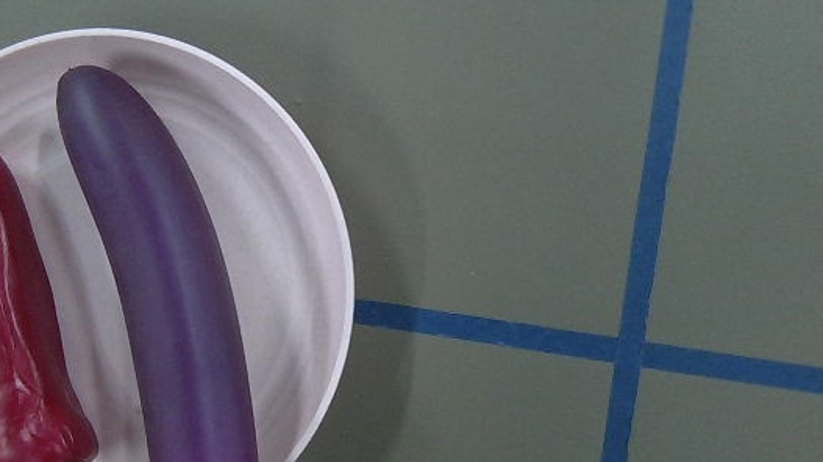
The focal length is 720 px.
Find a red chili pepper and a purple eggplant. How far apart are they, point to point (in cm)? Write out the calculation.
Red chili pepper: pixel (2, 341), depth ≈ 26.7 cm
Purple eggplant: pixel (174, 341), depth ≈ 24.7 cm
Gap across the image ≈ 6.8 cm
Depth gap = 26.7 − 24.7 = 2.0 cm
Total distance = √(gap across the image² + depth gap²) = √(6.8² + 2.0²) = 7.1 cm
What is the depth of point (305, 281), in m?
0.284
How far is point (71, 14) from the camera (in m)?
0.307
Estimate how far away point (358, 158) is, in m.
0.293
